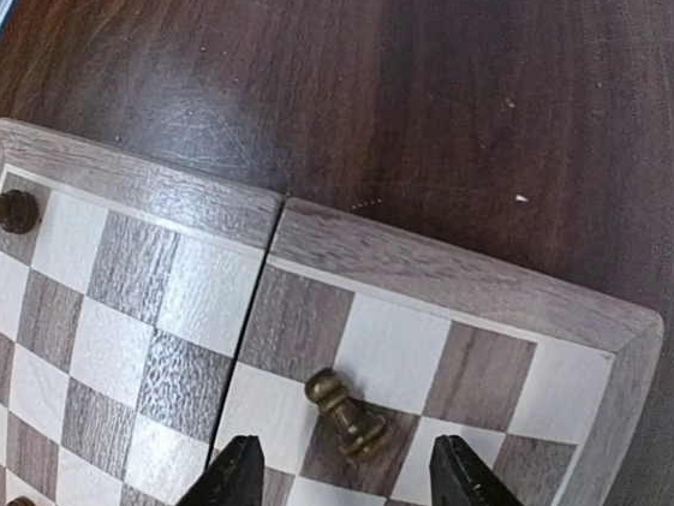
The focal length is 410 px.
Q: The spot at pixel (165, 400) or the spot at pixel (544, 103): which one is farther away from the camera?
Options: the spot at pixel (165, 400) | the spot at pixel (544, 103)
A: the spot at pixel (544, 103)
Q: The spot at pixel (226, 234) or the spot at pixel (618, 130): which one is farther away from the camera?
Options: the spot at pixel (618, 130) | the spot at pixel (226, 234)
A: the spot at pixel (618, 130)
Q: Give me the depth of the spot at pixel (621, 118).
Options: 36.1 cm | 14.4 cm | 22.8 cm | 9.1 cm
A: 14.4 cm
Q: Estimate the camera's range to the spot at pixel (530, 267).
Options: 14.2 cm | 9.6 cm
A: 14.2 cm
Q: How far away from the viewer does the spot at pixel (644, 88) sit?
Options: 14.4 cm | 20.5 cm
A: 14.4 cm
